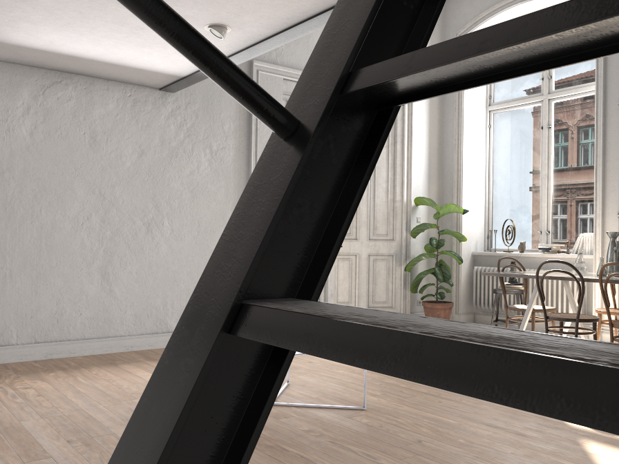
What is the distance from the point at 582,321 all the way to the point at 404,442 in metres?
2.43

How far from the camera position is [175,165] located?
19.6ft

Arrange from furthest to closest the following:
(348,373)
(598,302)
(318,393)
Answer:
(598,302) > (348,373) > (318,393)

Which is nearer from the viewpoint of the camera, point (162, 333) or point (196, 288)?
point (196, 288)

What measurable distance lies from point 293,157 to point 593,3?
0.27m

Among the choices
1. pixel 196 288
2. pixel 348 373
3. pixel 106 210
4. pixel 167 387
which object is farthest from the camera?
pixel 106 210

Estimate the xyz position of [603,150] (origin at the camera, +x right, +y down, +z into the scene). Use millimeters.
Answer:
(3100, -863, 6392)

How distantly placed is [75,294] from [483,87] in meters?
5.75

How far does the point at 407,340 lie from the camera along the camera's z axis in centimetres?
35

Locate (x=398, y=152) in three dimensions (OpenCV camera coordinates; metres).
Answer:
(1.13, -1.02, 7.79)

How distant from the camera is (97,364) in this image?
5055mm

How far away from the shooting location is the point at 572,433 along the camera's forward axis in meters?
3.32

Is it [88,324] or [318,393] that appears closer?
[318,393]

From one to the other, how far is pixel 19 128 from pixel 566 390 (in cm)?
557

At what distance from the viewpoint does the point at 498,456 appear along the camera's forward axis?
9.64 feet

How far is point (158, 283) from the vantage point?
5854mm

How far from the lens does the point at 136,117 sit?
5737 millimetres

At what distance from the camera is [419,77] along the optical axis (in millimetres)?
536

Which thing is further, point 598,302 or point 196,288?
point 598,302

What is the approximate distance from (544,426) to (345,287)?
14.1ft

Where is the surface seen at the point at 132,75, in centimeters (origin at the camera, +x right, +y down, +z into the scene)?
(-154, -137, 541)

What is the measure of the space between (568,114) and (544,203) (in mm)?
1090

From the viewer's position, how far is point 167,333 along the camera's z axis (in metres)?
5.89
